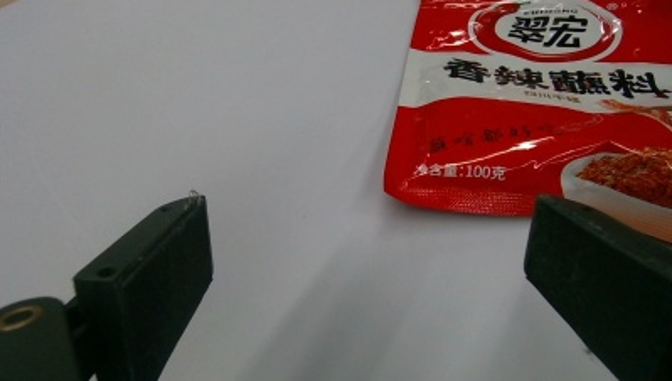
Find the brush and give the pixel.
No brush in view.
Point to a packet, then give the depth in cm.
x=546, y=98, 18.3cm
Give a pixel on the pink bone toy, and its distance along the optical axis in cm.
No pink bone toy in view.
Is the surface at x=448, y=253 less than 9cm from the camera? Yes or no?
No.
